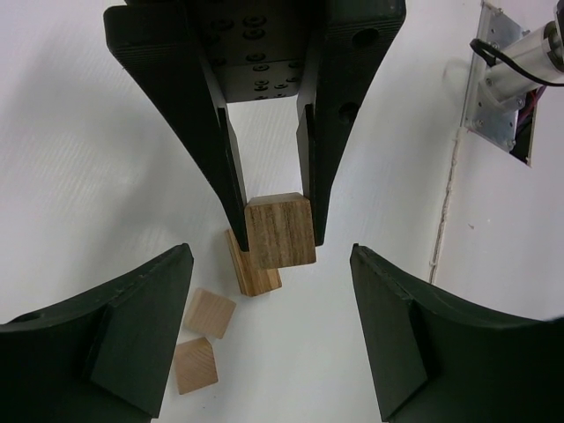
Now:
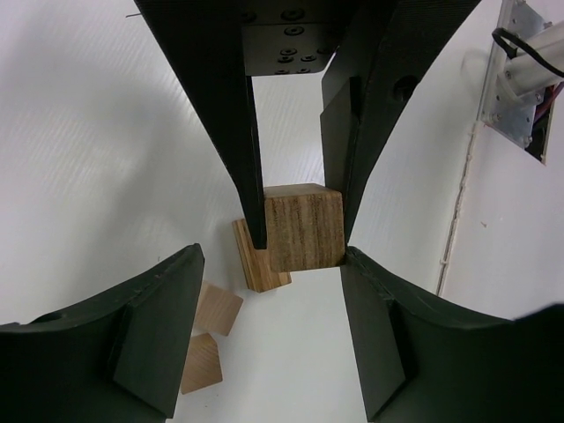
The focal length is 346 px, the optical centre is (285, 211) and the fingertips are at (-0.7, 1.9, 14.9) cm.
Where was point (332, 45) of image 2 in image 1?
[298, 75]
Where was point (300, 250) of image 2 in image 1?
[276, 250]
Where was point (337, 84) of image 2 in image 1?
[300, 105]
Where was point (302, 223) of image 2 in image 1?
[277, 227]
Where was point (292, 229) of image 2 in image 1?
[268, 233]
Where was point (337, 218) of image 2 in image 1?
[306, 221]
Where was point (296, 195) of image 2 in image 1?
[271, 203]
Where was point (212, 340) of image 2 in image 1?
[208, 343]
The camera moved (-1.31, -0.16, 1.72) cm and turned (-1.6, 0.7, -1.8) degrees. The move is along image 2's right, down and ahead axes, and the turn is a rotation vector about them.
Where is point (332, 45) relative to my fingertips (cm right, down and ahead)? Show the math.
In image 1: (298, 75)
Lens distortion: small
Corrected for the turn = (298, 75) rotated by (1.6, -0.7, 1.8) degrees = (298, 64)
Disparity in x = 298 - 332 = -34 px
Pixels from centre = 298 - 285 = 13 px
Depth = (focal length * move right - pixels from centre * move ahead) / disparity = (346 * (-1.31) - 13 * 1.72) / (-34) = (-453.26 - 22.36) / (-34) = -475.62 / (-34) = 14.0 cm
Right of the camera = (x - centre x) * depth / focal length = (332 - 285) * 14.0 / 346 = 1.9 cm
Down from the camera = (y - centre y) * depth / focal length = (45 - 211) * 14.0 / 346 = -6.7 cm
From the fingertips = (right, down, depth) - fingertips = (1.9, -6.7, 14.0) - (-0.7, 1.9, 14.9) = (2.6, -8.6, -0.9) cm
Between the fingers? no
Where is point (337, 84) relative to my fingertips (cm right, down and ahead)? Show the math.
In image 1: (300, 105)
Lens distortion: small
Corrected for the turn = (300, 105) rotated by (1.6, -0.7, 1.8) degrees = (299, 95)
Disparity in x = 299 - 337 = -38 px
Pixels from centre = 299 - 285 = 14 px
Depth = (focal length * move right - pixels from centre * move ahead) / disparity = (346 * (-1.31) - 14 * 1.72) / (-38) = (-453.26 - 24.08) / (-38) = -477.34 / (-38) = 12.6 cm
Right of the camera = (x - centre x) * depth / focal length = (337 - 285) * 12.6 / 346 = 1.9 cm
Down from the camera = (y - centre y) * depth / focal length = (84 - 211) * 12.6 / 346 = -4.6 cm
From the fingertips = (right, down, depth) - fingertips = (1.9, -4.6, 12.6) - (-0.7, 1.9, 14.9) = (2.6, -6.5, -2.3) cm
Between the fingers? no
